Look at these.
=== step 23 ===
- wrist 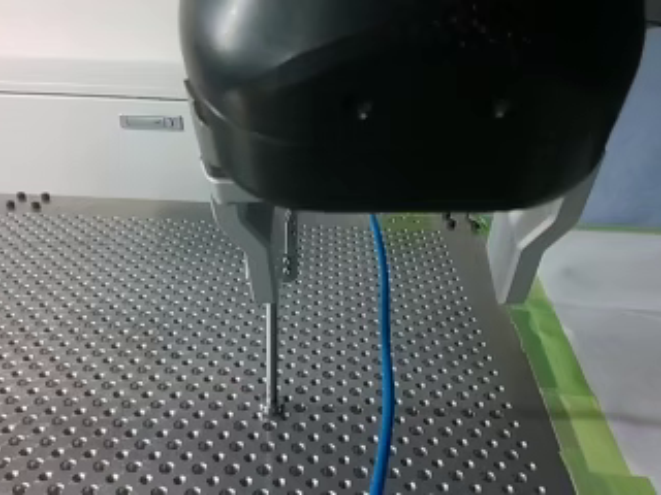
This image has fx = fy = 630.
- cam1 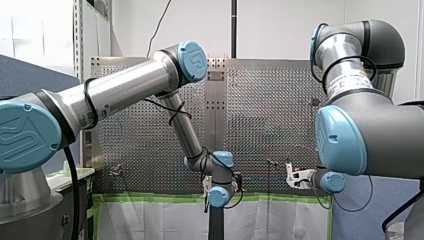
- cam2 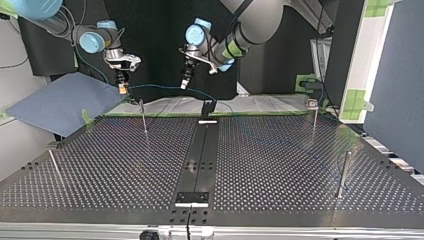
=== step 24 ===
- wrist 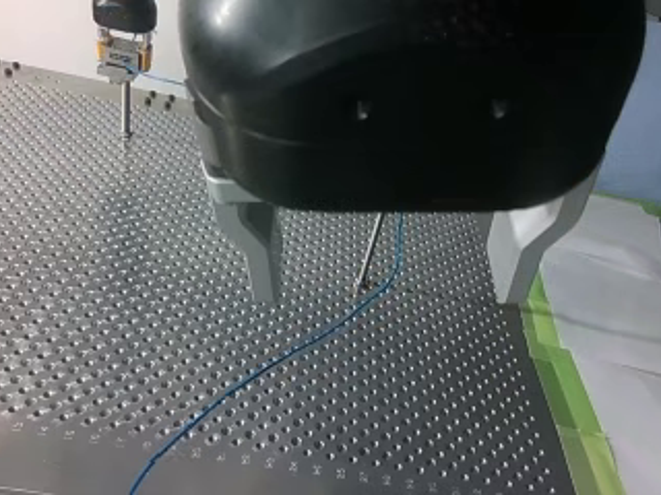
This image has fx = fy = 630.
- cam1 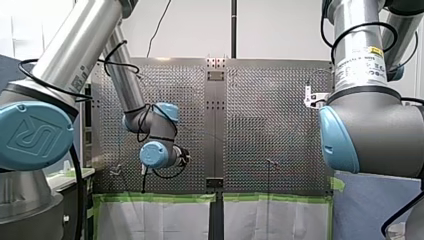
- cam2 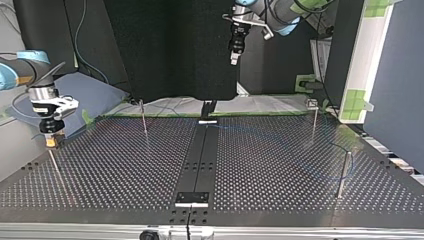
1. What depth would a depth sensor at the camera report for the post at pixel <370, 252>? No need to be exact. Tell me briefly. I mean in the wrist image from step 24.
71 cm from the camera.
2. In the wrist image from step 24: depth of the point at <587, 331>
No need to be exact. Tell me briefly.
Somewhere near 76 cm.
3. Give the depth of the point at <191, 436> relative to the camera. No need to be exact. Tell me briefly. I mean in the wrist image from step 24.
Looks like 52 cm.
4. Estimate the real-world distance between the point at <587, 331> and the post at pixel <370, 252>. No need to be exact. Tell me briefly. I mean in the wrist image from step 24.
~29 cm
